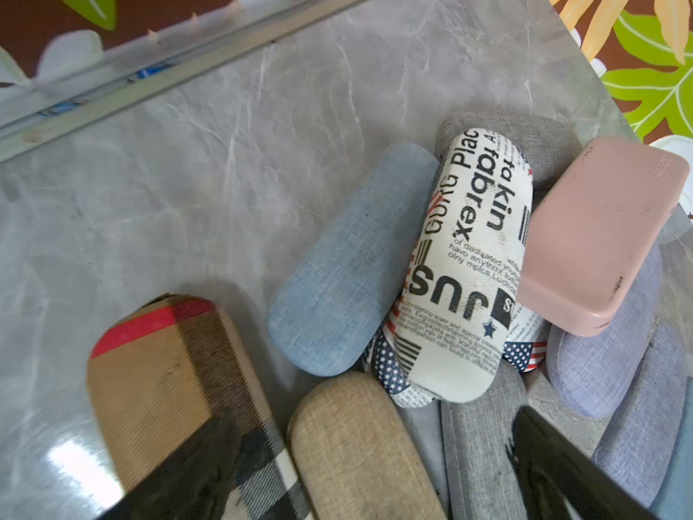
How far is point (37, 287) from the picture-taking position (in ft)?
0.527

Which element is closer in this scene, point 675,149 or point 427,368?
point 427,368

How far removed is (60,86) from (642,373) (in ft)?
1.567

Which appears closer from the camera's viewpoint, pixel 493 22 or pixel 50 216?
pixel 50 216

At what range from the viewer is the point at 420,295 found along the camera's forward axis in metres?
0.153

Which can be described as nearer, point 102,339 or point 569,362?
point 102,339

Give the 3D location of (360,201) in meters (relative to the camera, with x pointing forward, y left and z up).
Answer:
(0.182, -0.009, 0.033)

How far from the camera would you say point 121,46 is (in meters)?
0.225

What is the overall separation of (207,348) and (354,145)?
15.8cm

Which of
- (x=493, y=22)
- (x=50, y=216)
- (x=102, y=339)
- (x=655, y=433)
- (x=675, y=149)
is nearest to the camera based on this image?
(x=102, y=339)

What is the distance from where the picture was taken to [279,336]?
164 mm

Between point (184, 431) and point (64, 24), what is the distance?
23.1 cm

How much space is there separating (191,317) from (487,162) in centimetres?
17.8

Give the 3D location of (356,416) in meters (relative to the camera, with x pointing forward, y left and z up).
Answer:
(0.165, -0.006, -0.079)

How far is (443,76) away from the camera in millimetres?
267

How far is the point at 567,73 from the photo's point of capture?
327 mm

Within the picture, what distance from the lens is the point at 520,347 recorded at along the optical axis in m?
0.203

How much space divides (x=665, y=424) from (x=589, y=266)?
176 millimetres

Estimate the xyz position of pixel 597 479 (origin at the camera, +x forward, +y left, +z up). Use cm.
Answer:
(6.2, -5.5, -4.5)

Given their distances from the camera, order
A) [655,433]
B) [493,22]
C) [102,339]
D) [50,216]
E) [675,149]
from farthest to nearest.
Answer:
[675,149]
[493,22]
[655,433]
[50,216]
[102,339]

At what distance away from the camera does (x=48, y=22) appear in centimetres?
18.8

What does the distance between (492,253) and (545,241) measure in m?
0.057

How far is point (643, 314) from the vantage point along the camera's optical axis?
0.195 m
